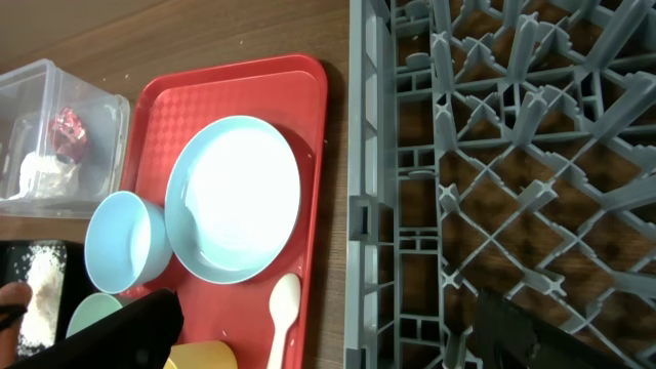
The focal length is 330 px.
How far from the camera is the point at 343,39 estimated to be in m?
0.363

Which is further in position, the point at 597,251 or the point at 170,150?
the point at 170,150

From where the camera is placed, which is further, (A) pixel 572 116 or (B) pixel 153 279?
(B) pixel 153 279

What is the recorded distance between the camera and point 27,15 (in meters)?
0.695

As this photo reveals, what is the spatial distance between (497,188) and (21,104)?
2.317 feet

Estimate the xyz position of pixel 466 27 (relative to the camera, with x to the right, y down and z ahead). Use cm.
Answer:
(13.1, -14.4, 30.3)

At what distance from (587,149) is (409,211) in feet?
0.459

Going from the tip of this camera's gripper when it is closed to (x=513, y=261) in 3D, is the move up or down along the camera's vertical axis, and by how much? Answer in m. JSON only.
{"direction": "down", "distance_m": 0.024}

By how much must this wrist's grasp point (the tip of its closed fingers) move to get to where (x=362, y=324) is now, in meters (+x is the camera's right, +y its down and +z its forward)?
(0.024, 0.054, 0.114)

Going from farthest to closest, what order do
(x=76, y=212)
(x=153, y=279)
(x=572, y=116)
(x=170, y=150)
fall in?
1. (x=76, y=212)
2. (x=170, y=150)
3. (x=153, y=279)
4. (x=572, y=116)

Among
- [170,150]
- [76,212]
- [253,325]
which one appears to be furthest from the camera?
[76,212]

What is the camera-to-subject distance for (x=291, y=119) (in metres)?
0.371

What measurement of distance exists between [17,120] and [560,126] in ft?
2.721

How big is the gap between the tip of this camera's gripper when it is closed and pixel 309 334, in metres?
0.255

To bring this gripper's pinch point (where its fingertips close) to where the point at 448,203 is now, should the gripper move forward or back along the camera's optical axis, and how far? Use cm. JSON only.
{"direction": "forward", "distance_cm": 15.4}

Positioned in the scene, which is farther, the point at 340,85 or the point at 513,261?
the point at 340,85

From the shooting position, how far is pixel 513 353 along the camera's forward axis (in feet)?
0.249

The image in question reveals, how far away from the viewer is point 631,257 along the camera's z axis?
0.757 ft

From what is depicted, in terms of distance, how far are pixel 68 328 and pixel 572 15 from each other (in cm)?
61.0

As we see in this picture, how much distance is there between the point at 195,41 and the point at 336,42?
0.728 feet

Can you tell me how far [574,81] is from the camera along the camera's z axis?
0.830 ft

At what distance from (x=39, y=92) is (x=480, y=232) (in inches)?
24.31

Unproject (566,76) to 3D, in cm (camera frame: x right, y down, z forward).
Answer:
(19.0, -8.4, 25.9)

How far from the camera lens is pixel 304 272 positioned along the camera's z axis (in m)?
0.322

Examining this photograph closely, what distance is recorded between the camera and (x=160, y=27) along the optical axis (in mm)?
502

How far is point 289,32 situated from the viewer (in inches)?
15.59

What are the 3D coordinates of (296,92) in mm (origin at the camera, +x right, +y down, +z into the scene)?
(-31, -102, 374)
